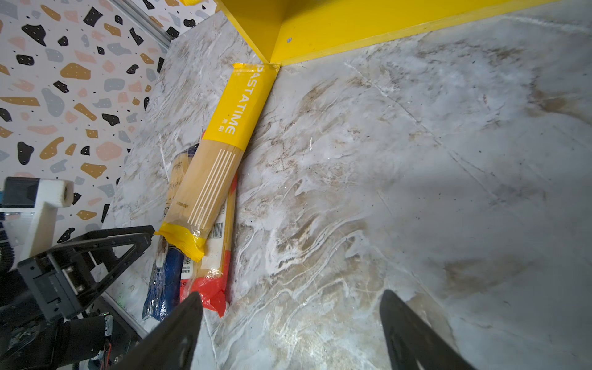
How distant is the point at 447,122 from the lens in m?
0.201

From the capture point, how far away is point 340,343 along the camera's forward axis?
0.196m

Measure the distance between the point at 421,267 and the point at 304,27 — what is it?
0.356 meters

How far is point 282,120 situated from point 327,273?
0.702 ft

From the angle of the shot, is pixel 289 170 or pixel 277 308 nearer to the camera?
pixel 277 308

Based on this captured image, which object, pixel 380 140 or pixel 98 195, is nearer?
pixel 380 140

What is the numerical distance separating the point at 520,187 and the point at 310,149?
197 mm

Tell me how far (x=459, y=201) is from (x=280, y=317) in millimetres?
209

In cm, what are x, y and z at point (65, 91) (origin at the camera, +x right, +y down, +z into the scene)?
(-60.7, -23.2, 55.7)

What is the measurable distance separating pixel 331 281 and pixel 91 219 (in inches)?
29.19

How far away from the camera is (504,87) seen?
7.28 inches

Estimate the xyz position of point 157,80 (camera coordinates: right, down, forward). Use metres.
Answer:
(-0.433, -0.311, 0.673)

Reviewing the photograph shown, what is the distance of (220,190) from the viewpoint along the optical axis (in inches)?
11.60

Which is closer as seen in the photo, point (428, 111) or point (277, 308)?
point (428, 111)

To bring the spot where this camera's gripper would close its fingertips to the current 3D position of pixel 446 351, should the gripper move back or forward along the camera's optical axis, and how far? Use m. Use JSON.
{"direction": "back", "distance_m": 0.033}

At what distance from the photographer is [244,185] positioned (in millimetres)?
325

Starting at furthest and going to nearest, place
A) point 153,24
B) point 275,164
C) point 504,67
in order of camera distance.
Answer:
point 153,24 → point 275,164 → point 504,67

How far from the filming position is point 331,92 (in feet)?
0.938

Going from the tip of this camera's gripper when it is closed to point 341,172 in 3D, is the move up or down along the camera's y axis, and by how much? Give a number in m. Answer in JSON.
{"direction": "up", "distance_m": 0.062}

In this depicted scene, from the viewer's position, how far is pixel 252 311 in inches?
9.98

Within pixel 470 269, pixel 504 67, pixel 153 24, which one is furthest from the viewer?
pixel 153 24

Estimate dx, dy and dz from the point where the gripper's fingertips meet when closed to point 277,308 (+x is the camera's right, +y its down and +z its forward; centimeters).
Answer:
(-1.5, 8.4, 14.4)

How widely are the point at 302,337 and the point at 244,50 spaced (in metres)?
0.482

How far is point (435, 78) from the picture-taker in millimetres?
218

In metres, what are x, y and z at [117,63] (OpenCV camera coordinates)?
(-0.538, -0.349, 0.644)

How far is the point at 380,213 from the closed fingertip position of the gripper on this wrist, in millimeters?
148

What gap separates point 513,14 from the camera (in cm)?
19.8
